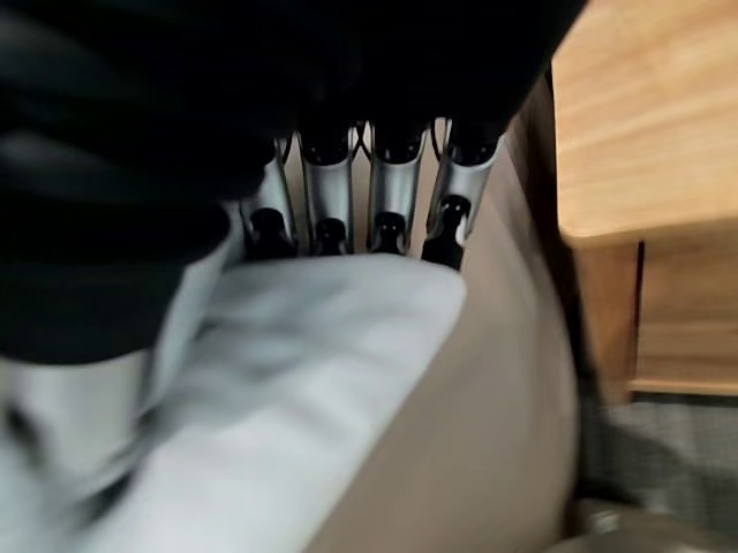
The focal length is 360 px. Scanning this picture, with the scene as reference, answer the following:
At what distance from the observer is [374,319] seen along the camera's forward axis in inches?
3.94

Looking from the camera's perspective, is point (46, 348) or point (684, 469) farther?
point (684, 469)

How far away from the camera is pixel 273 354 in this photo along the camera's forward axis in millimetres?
88

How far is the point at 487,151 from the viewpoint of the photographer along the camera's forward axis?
0.118 meters

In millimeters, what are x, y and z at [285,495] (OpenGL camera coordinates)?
(-15, -45, -81)

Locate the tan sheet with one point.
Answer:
(484, 416)

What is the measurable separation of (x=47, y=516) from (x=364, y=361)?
7.2 centimetres

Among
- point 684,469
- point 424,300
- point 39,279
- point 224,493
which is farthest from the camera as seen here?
point 684,469

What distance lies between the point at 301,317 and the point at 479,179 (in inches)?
3.12

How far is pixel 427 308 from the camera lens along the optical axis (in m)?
0.105

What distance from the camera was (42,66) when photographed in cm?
4.1

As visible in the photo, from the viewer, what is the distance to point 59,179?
1.93 inches

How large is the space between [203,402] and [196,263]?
1.35 inches

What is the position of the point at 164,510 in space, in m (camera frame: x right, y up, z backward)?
(-0.036, -0.041, -0.070)

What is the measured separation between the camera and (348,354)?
0.094m

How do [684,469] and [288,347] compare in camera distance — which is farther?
[684,469]

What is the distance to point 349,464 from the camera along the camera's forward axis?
0.091 meters

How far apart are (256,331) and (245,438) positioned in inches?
0.99
